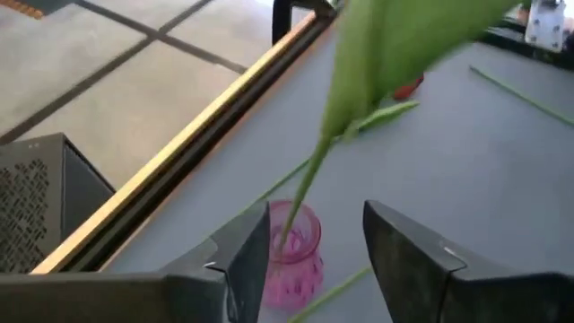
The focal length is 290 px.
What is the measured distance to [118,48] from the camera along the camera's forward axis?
1.756 meters

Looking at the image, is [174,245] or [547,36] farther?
[547,36]

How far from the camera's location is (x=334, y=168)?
0.318m

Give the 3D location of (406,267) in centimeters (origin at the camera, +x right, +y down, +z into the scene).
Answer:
(2.9, 2.6, 7.2)

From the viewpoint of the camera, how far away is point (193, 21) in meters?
1.950

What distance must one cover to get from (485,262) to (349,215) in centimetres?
22.8

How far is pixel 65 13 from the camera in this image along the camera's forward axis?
1949mm

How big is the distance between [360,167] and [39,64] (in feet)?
6.926

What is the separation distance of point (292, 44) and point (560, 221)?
382mm

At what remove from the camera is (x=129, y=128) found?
4.640ft

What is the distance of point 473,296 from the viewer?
0.049m

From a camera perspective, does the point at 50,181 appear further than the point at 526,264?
Yes

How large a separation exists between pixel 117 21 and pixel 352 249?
2297 mm

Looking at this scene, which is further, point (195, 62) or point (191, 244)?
point (195, 62)

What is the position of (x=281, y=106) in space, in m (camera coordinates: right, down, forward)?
(-0.011, -0.073, 0.367)

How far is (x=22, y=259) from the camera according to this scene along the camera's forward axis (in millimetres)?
504

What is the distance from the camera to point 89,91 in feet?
5.075
